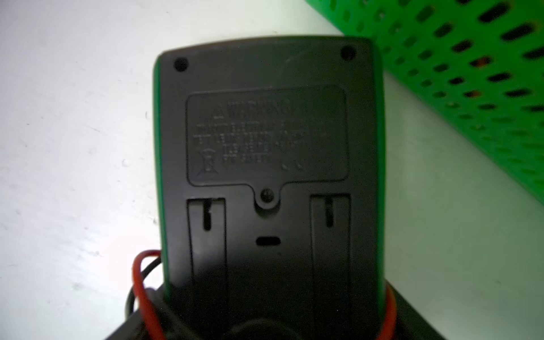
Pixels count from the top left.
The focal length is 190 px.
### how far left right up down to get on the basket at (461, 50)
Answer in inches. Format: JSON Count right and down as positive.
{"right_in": 2.5, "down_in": -3.6}

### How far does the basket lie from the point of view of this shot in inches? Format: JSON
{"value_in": 2.6}

